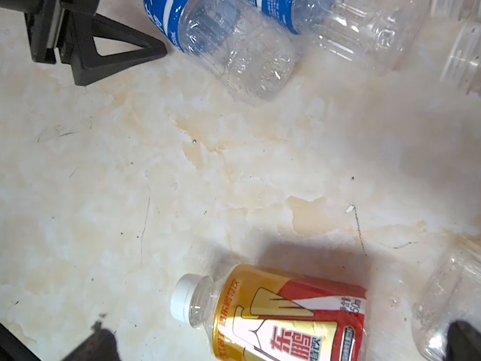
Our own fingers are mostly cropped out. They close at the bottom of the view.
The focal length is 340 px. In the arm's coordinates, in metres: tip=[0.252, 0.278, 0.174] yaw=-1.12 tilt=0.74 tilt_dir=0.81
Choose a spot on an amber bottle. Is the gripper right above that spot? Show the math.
Amber bottle: at (288, 332)
Spot straight below the gripper: (345, 271)
Offset right in the image ≈ -0.027 m
Offset up in the image ≈ -0.027 m
Image right, in the arm's axes = (cos(yaw), sin(yaw)) = (cos(-1.12), sin(-1.12)) = (0.436, -0.900)
Image up, in the arm's axes = (-sin(yaw), cos(yaw)) = (0.900, 0.436)
Move = offset right * image right + offset up * image up = -0.027 * (0.436, -0.900) + (-0.027) * (0.900, 0.436) = (-0.036, 0.013) m
Goal = tip + move = (0.252, 0.278) + (-0.036, 0.013) = (0.216, 0.291) m
Distance to move = sqrt((-0.036)^2 + 0.013^2) = 0.038 m
Lined up (within 0.02 m)? 0.038 >= 0.02, so no
